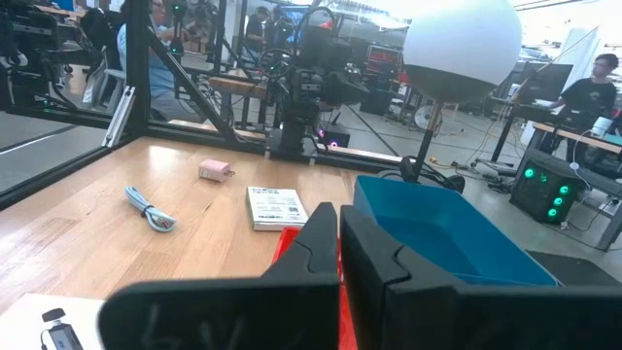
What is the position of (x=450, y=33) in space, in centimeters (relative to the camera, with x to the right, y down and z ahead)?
(24.0, -24.0, 53.6)

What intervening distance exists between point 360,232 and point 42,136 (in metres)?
0.75

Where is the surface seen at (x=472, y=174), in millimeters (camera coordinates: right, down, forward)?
(2232, 12, 4314)

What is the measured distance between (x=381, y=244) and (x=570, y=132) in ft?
13.94

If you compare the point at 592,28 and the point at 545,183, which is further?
the point at 592,28

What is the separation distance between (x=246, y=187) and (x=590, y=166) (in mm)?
4273

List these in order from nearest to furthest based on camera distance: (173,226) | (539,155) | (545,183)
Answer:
(173,226) → (545,183) → (539,155)

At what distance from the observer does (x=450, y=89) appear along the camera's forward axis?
0.56 m

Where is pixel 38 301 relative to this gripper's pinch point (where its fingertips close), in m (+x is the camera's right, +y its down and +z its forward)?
(-0.234, 0.087, 0.147)

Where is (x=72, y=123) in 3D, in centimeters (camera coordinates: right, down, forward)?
(-54.3, -11.3, 70.9)

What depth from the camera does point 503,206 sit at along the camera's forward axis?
133.04 inches

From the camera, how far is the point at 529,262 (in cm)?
36.8

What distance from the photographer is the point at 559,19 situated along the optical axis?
12.001 ft

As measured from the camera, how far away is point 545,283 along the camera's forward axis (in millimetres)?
339

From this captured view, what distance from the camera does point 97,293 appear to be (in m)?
0.29

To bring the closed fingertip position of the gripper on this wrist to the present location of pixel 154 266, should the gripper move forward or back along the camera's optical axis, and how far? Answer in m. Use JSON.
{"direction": "forward", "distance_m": 0.231}

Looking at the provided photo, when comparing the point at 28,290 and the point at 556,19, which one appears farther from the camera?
the point at 556,19

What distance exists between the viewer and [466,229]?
0.50 metres

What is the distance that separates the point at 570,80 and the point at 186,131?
4250 millimetres

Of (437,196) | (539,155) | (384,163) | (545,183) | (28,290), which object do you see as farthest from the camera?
(539,155)

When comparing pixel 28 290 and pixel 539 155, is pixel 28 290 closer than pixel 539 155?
Yes

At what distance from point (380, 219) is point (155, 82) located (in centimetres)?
61.1

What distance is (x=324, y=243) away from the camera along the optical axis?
7.5cm

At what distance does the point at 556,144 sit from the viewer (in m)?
3.54

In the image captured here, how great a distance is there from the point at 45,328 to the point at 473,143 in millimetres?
5385

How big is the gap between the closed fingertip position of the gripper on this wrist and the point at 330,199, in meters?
0.48

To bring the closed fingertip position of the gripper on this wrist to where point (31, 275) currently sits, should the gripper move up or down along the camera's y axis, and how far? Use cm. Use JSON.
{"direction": "down", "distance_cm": 7.9}
